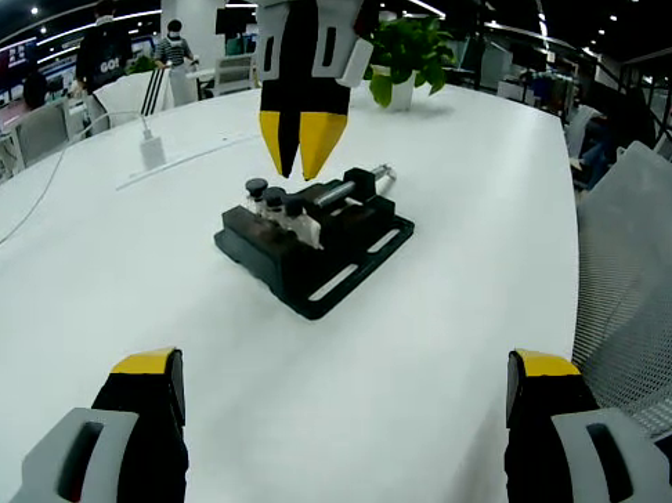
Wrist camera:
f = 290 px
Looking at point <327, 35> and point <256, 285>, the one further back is point <256, 285>.
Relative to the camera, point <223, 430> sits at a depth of 13.3 centimeters.
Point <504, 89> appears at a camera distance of 362.1 centimeters.
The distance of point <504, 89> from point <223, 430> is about 520.8 centimeters.
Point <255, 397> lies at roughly 15.2 centimeters from the camera.
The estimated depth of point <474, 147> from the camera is 52.8 centimeters.
